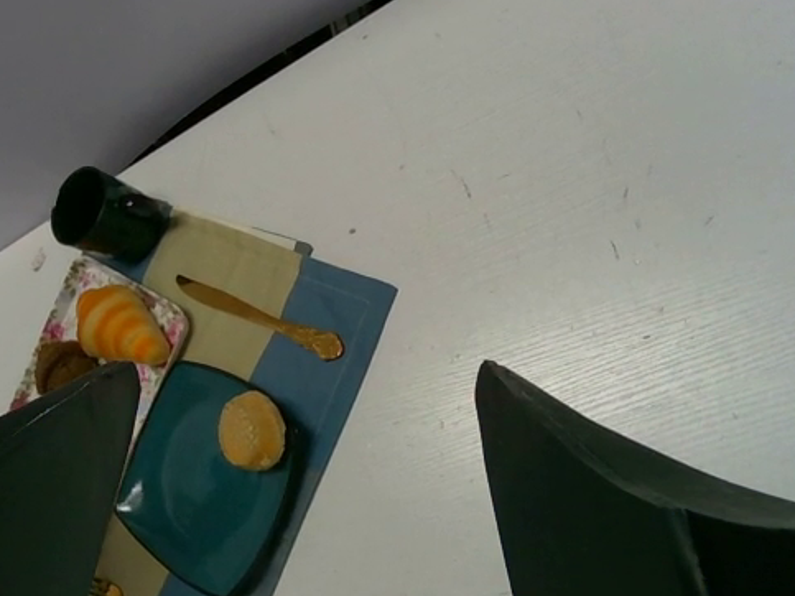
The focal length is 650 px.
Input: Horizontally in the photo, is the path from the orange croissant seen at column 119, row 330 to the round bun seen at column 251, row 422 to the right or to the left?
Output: Right
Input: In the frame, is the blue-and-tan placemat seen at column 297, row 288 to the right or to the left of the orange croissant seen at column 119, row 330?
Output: Right
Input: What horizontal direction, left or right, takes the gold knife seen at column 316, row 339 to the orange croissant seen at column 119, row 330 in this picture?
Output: Left
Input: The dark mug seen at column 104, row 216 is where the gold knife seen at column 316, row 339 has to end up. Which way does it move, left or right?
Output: Left
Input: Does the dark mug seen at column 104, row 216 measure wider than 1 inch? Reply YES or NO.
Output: YES
